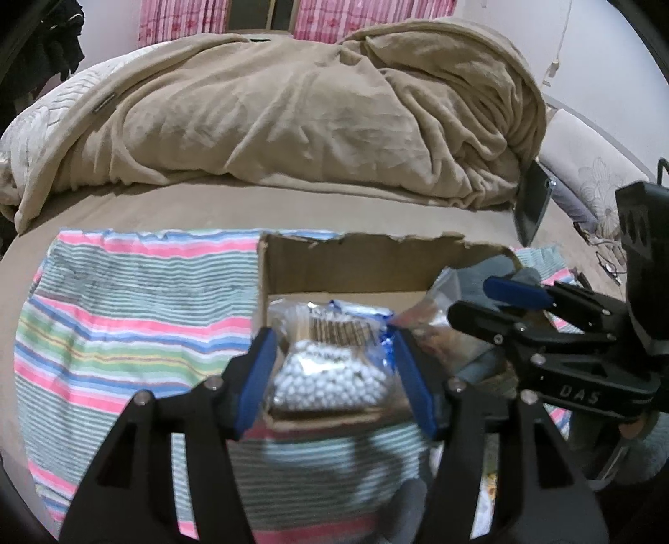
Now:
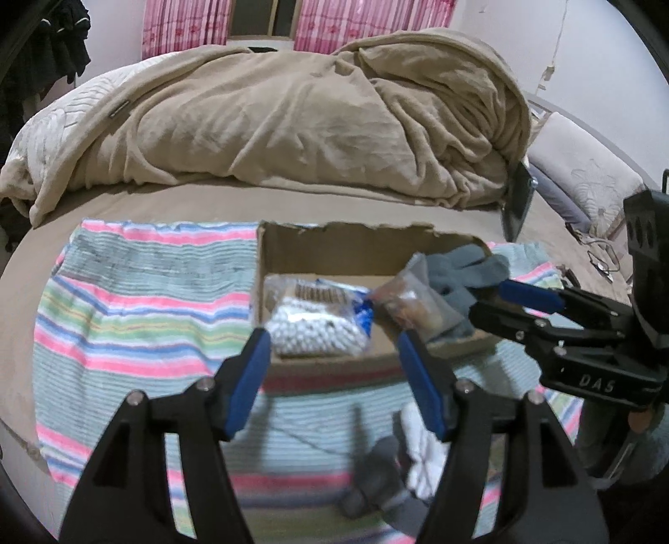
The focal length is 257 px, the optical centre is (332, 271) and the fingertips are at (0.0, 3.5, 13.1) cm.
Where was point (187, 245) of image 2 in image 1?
[175, 258]
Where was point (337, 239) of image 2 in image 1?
[355, 253]
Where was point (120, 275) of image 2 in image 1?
[102, 293]
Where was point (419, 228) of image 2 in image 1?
[448, 239]
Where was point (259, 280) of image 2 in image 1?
[262, 304]
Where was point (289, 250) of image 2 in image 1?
[296, 265]
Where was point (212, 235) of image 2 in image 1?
[204, 246]
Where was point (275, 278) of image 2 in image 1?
[282, 303]
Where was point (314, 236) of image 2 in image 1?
[327, 250]
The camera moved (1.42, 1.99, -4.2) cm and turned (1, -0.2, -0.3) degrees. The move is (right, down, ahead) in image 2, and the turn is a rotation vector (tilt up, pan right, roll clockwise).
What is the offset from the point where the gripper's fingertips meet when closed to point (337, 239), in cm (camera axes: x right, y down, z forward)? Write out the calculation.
Match in image 1: (355, 253)
Lens distortion: small
Without the rotation = (355, 253) rotated by (-1, 0.2, 0.3) degrees = (356, 258)
Disparity in x = 356 - 337 = 19 px
Pixels from centre = 356 - 332 = 24 px
Depth = (focal length × move right - pixels from centre × move ahead) / disparity = (257 × 1.42 - 24 × (-4.2)) / 19 = (364.94 - (-100.8)) / 19 = 465.74 / 19 = 24.5 cm
Right of the camera = (x - centre x) × depth / focal length = (337 - 332) × 24.5 / 257 = 0.5 cm
Down from the camera = (y - centre y) × depth / focal length = (239 - 271) × 24.5 / 257 = -3.1 cm
Offset = (right, down, depth) - fingertips = (0.5, -3.1, 24.5) - (0.0, 3.5, 13.1) = (0.5, -6.6, 11.4) cm
Would the fingertips close on that exact spot? no
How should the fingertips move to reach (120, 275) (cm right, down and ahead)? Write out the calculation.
Match in image 1: (102, 293)
Lens distortion: too large to triangulate
Depth by eye ≈ 22.0 cm
Right of the camera ≈ -24.4 cm
Down from the camera ≈ 0.5 cm
Offset = (right, down, depth) - fingertips = (-24.4, 0.5, 22.0) - (0.0, 3.5, 13.1) = (-24.4, -3.0, 8.9) cm
Would the fingertips close on that exact spot? no
